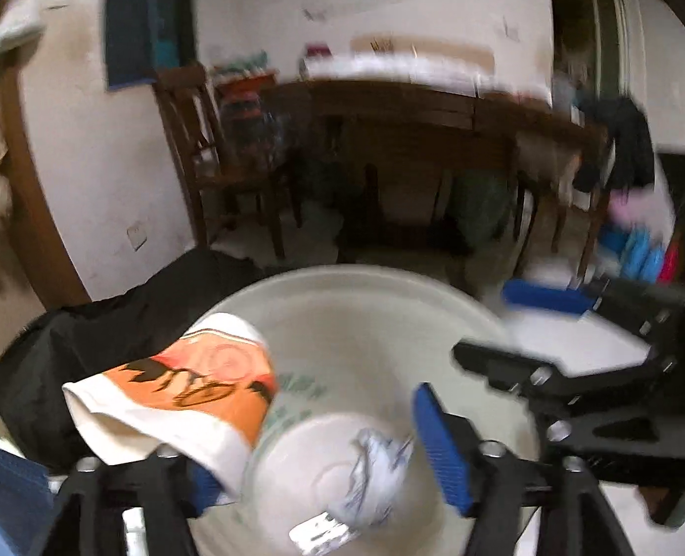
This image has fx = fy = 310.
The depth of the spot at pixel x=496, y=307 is 104.8 cm.
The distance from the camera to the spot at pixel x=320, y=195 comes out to 155.5 cm.
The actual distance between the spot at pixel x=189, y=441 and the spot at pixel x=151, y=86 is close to 133.0 cm.
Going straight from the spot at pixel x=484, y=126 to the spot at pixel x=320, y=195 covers 114.5 cm.
